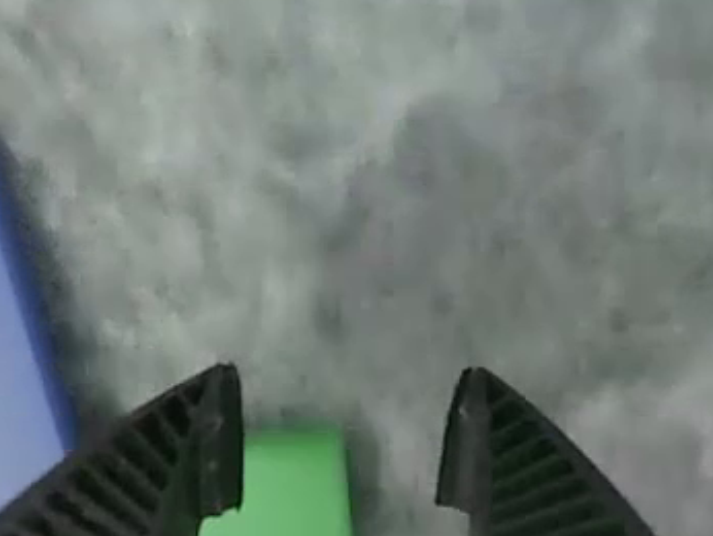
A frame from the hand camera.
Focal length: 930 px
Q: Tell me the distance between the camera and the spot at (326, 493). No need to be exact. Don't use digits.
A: one hundred thirty-eight millimetres
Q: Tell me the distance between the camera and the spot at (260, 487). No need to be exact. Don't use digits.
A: one hundred thirty-seven millimetres
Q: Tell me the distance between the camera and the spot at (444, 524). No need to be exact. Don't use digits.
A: one hundred forty-nine millimetres
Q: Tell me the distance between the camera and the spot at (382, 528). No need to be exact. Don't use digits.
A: one hundred forty-nine millimetres
